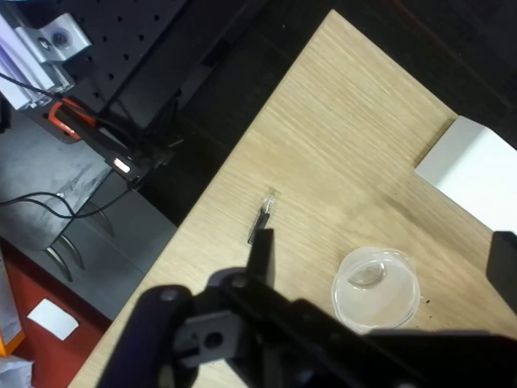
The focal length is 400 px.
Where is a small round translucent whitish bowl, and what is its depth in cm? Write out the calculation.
Location: (390, 301)
Edge pixels: (331, 295), (418, 280)
Span in pixels = √((418 − 331)² + (295 − 280)²) = 88 px
True span ≈ 9.5 cm
Depth = focal length × true span / span in pixels = 400 × 9.5 / 88 = 43.2 cm
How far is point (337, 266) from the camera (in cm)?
48.0
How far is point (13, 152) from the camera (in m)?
0.41
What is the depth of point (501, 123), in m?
1.20
